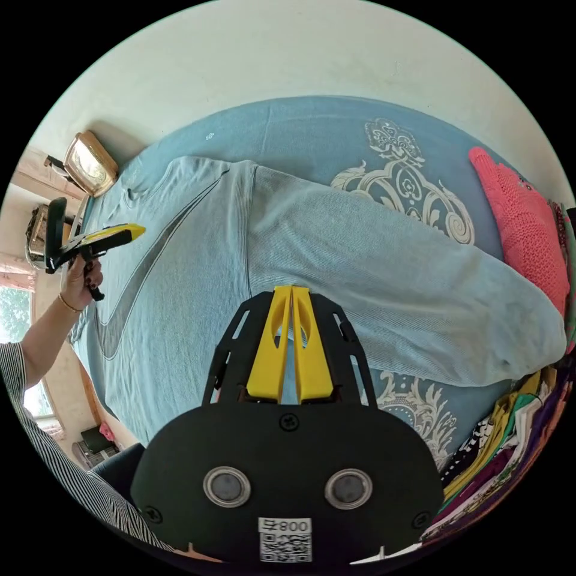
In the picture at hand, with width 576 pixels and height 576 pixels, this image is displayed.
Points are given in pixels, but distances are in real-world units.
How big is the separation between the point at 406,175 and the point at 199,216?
0.37 meters

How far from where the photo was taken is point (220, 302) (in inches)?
9.59

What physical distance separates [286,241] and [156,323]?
0.30 meters

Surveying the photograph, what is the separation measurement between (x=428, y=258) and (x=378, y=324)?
122mm

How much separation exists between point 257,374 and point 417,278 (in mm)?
231

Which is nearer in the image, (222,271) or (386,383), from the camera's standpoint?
(386,383)

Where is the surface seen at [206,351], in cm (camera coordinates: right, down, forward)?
(-13.7, 9.4, 24.4)

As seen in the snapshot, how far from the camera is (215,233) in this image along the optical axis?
0.25m

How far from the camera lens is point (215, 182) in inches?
10.26

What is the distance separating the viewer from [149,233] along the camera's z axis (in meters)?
0.29

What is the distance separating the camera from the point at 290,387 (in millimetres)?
216

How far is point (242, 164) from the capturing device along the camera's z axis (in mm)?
244

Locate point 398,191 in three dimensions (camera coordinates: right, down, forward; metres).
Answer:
(0.168, -0.160, 0.205)

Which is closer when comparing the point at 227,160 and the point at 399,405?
the point at 399,405

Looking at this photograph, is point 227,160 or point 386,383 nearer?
point 386,383

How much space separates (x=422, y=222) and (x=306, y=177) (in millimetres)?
193

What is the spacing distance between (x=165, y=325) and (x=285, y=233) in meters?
0.28

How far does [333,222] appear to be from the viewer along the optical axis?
217mm

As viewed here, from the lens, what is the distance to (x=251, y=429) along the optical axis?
0.138 ft

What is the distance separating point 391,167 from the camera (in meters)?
0.21

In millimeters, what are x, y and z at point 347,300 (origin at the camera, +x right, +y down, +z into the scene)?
(70, 10, 204)
